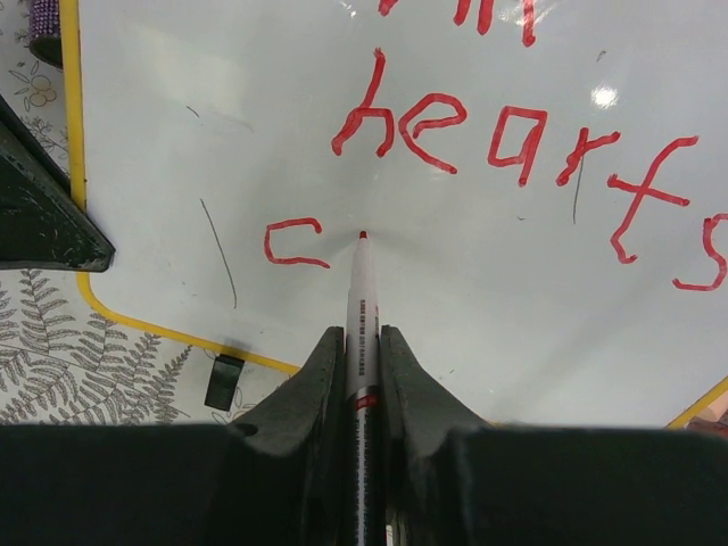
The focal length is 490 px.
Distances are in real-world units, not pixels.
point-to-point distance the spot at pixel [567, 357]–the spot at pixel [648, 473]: 21 centimeters.
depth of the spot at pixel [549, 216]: 18 centimeters.
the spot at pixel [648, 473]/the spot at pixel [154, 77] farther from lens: The spot at pixel [154, 77].
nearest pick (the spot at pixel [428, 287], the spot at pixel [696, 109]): The spot at pixel [696, 109].
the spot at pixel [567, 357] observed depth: 22 centimeters.
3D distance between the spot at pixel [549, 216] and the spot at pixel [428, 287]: 6 centimeters.
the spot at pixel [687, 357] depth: 22 centimeters.
